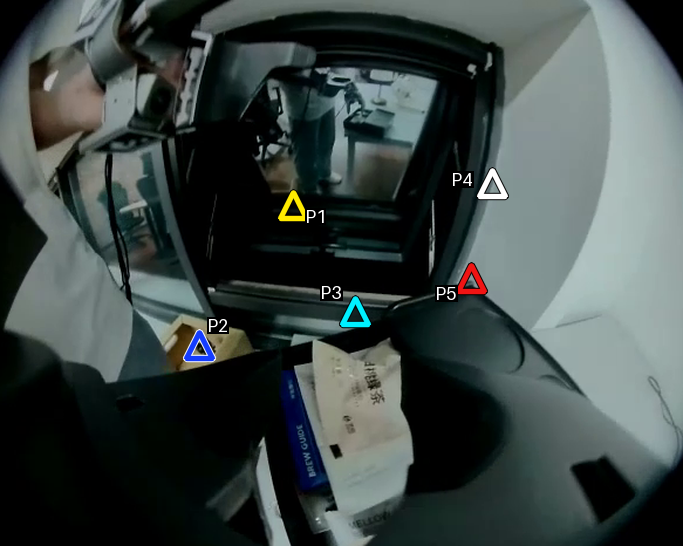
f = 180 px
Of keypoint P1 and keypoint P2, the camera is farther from keypoint P1.
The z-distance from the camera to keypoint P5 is 42.9 centimeters.
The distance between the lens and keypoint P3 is 62.9 centimeters.
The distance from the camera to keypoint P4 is 33.2 centimeters.
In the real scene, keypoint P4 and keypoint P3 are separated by 57.1 centimeters, point to point.
